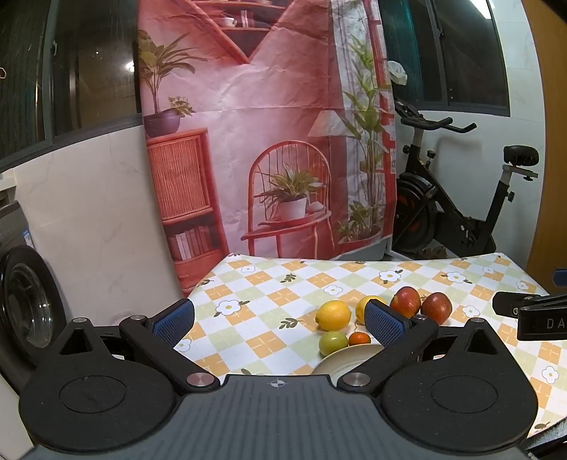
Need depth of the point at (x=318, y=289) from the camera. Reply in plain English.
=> Approximately 59.6 cm.
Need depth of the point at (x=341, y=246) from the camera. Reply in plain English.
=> Approximately 132.7 cm.
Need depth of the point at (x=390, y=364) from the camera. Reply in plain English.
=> Approximately 6.6 cm.
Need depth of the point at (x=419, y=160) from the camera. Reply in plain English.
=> Approximately 131.8 cm.
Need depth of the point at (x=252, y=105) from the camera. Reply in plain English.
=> Approximately 88.9 cm.
